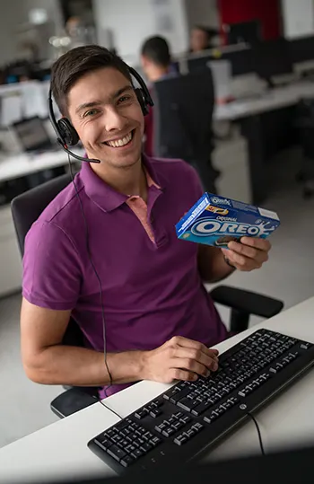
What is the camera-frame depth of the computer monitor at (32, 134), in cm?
335.2
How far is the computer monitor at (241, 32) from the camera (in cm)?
475.4
